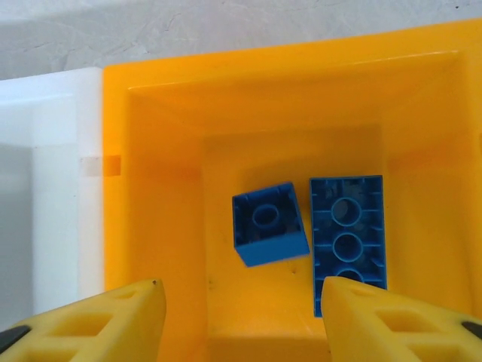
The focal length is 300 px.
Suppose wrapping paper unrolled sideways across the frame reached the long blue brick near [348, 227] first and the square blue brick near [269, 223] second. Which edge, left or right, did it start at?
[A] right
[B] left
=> A
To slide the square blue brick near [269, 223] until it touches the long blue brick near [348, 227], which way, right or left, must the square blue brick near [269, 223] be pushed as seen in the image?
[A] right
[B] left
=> A
